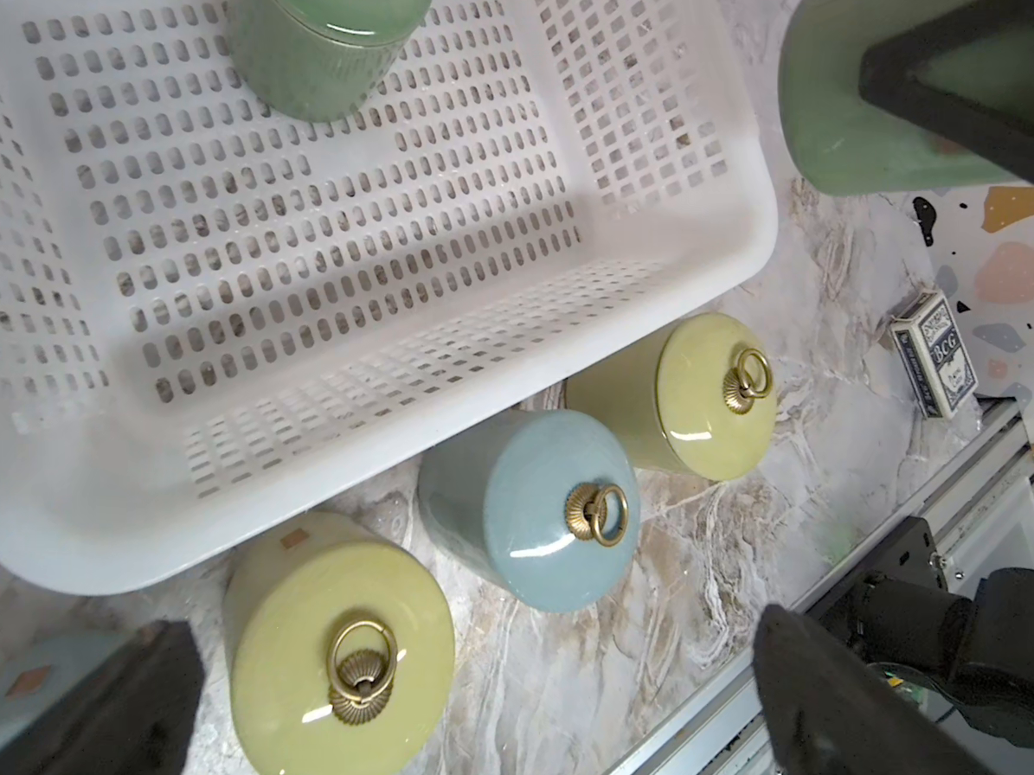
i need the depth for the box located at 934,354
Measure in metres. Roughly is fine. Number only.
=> 0.50
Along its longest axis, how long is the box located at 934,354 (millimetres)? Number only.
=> 96
